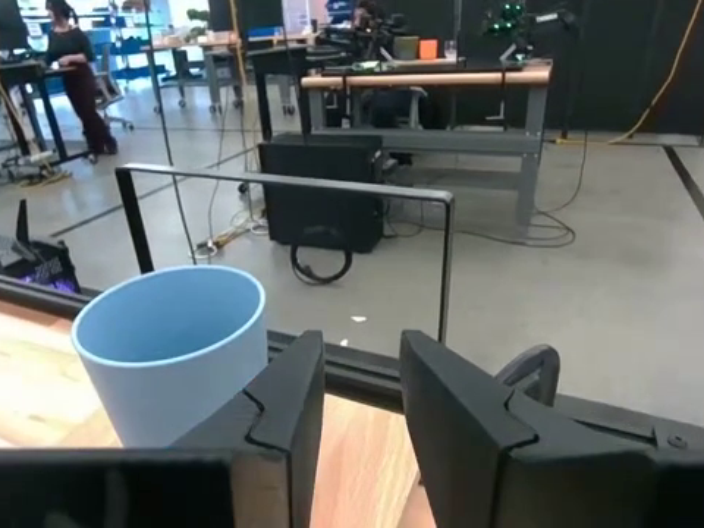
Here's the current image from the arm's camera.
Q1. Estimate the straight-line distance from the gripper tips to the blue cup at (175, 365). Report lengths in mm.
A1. 88 mm.

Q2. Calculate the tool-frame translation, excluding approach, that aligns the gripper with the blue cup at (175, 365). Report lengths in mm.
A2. Left 64 mm, down 36 mm.

